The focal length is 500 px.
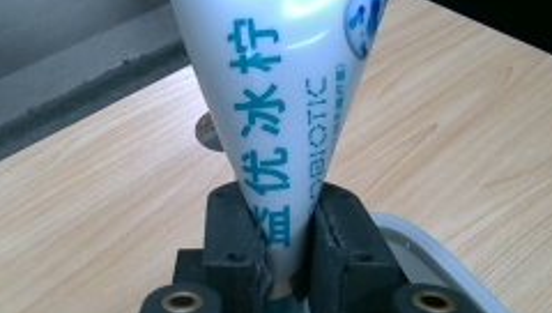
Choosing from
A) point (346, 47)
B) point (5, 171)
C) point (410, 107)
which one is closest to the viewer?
point (346, 47)

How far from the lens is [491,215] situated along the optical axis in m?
0.313

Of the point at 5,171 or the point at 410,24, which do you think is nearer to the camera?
the point at 5,171

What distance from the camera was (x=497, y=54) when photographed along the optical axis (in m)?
0.430

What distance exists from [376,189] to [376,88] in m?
0.104

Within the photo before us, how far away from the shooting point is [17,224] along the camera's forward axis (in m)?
0.304

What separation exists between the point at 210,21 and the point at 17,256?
27.2cm

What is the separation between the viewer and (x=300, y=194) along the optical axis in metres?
0.088

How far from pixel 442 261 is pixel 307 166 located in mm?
94

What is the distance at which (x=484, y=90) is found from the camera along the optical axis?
39.7 cm

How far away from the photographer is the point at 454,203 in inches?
12.59

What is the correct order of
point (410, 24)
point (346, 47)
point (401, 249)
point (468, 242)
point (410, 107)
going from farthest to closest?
1. point (410, 24)
2. point (410, 107)
3. point (468, 242)
4. point (401, 249)
5. point (346, 47)

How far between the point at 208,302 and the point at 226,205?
0.027 meters

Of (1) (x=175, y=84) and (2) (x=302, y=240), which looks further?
(1) (x=175, y=84)

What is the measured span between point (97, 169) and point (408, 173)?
0.210m

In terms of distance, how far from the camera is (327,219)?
91 millimetres

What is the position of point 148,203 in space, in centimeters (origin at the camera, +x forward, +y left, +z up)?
(31.8, 8.3, -3.1)

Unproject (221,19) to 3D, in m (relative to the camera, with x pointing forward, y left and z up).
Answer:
(0.074, 0.008, 0.020)

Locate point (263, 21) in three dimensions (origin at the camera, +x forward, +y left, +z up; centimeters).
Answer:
(7.3, 0.2, 1.9)

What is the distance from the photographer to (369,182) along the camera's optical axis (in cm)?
33.2

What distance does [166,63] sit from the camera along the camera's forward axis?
142.7cm

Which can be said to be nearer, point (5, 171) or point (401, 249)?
point (401, 249)
